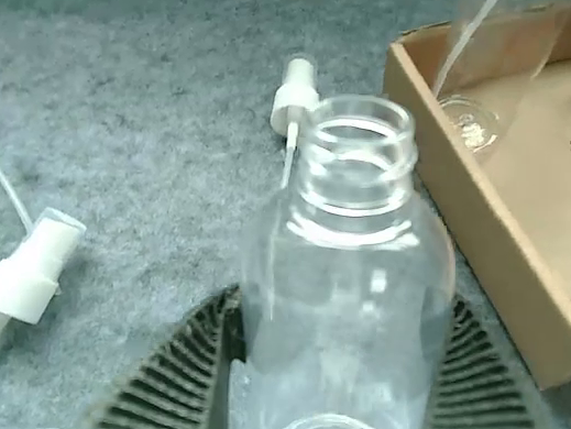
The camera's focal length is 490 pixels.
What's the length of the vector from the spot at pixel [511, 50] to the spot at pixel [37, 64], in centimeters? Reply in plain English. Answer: The spot at pixel [511, 50] and the spot at pixel [37, 64] are 24.1 cm apart.
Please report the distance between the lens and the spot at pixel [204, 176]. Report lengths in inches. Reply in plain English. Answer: The camera is separated from the spot at pixel [204, 176] by 9.4 in.
